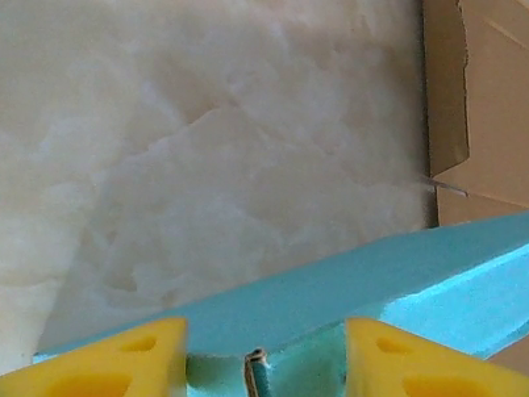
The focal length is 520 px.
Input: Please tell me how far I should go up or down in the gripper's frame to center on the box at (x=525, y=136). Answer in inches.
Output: You'd move 4.1 inches down.
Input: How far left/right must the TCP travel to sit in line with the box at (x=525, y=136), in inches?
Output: Around 8.7 inches right.
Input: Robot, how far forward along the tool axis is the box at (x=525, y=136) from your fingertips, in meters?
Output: Approx. 0.335 meters.
